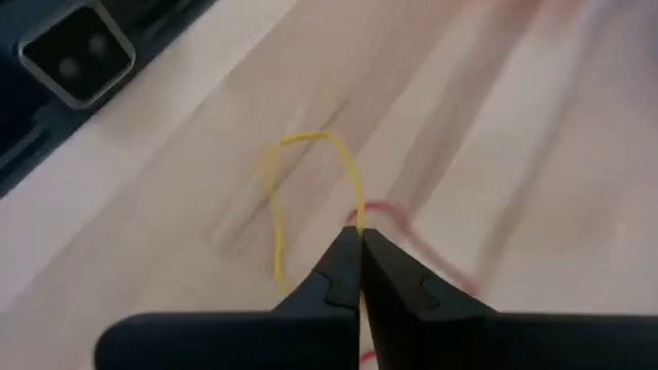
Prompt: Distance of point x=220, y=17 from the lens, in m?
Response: 0.218

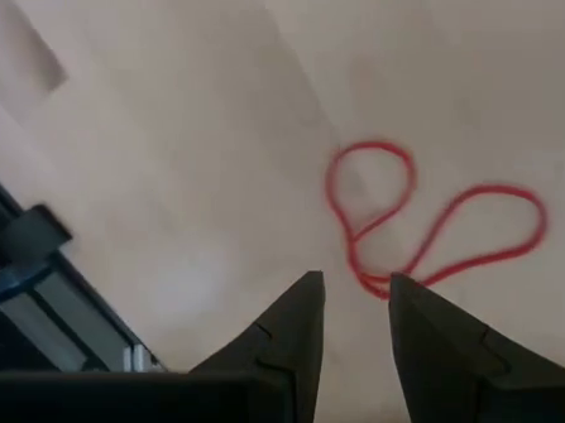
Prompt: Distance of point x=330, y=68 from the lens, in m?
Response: 0.146

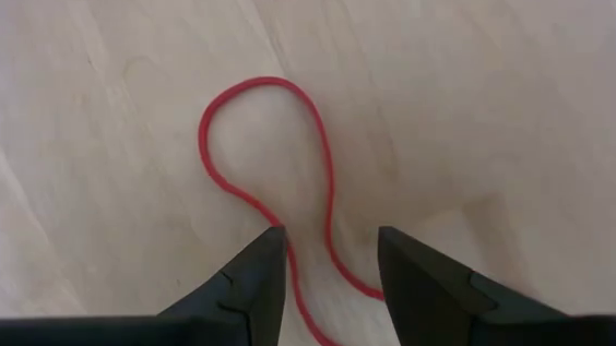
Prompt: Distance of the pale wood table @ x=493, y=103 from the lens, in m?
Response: 0.110

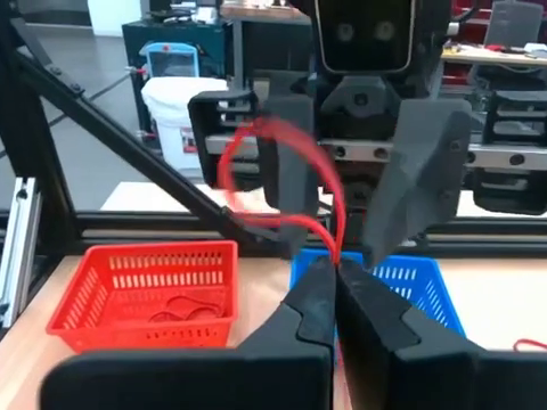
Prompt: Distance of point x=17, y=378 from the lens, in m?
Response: 0.330

